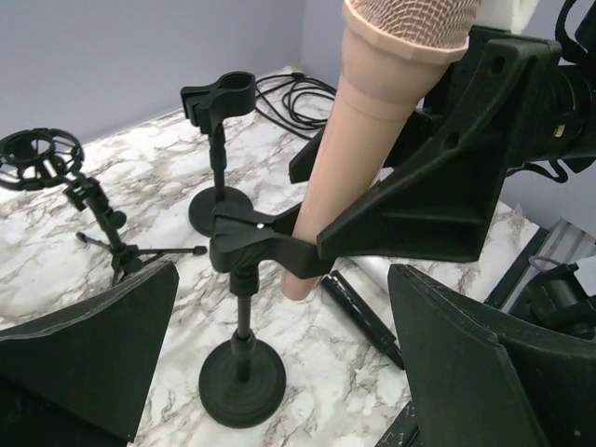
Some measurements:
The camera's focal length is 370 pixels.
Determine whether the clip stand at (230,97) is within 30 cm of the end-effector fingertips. no
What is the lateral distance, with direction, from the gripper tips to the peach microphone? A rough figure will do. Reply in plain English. For the fingers to line up with the peach microphone, the hand should shift 4 cm to the right.
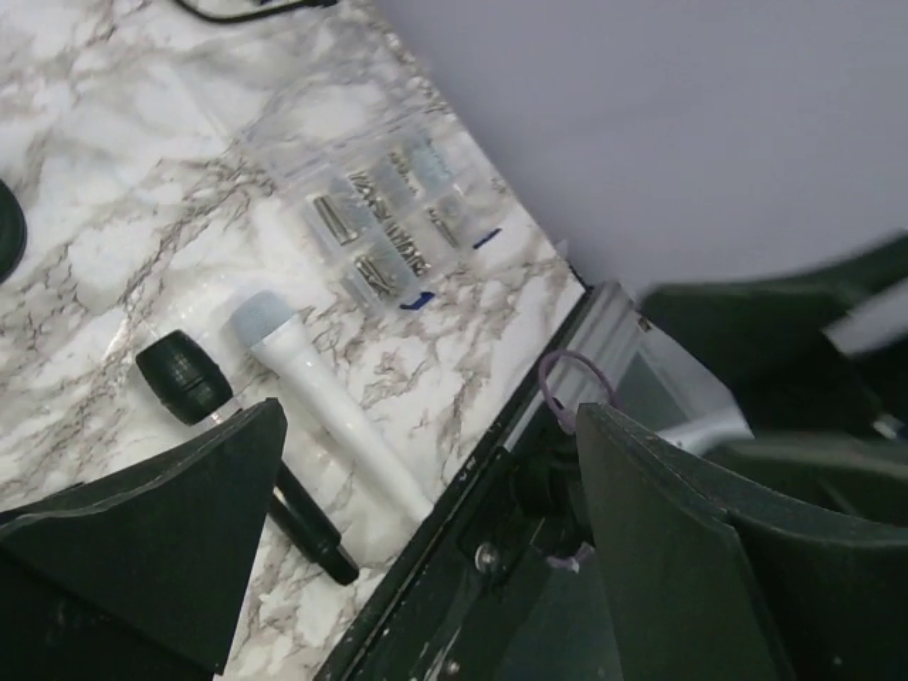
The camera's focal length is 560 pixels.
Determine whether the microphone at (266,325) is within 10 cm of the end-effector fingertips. no
